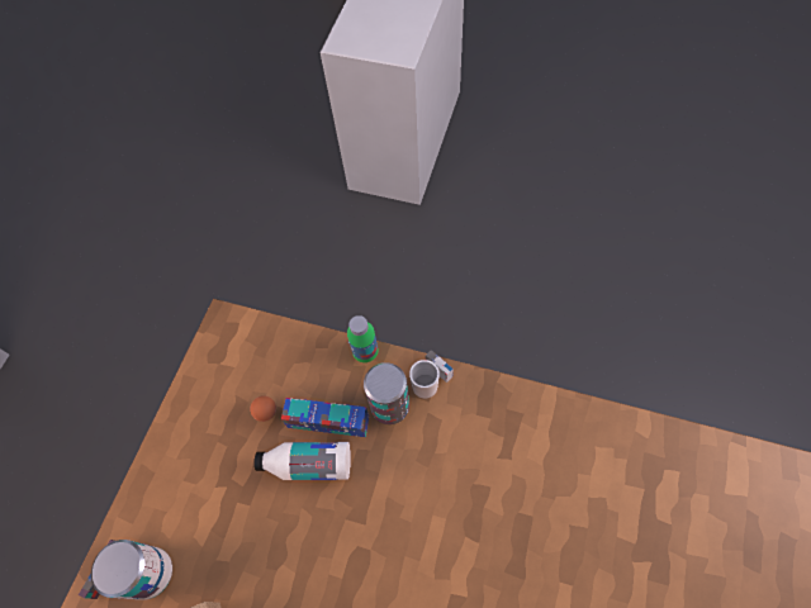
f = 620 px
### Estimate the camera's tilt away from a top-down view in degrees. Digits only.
27

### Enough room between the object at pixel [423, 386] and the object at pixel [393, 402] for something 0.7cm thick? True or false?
True.

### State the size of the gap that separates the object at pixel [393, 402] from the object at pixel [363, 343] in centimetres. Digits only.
5.7

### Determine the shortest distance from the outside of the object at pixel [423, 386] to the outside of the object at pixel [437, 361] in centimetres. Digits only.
0.7

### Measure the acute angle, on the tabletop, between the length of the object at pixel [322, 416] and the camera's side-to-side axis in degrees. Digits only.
8

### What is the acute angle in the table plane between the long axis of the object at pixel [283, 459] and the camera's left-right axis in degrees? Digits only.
0

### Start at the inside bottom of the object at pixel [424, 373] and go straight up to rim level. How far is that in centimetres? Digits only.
5.5

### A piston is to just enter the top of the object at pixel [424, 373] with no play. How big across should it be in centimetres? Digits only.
4.3

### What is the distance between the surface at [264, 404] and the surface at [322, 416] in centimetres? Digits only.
10.3

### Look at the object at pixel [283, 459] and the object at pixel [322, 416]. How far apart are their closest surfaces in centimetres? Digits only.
1.9

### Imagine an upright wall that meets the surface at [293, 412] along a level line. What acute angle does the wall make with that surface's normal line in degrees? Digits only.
0

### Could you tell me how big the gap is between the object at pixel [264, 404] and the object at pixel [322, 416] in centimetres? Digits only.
2.1

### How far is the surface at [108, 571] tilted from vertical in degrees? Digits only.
90

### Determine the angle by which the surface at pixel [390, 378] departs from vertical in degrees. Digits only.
90

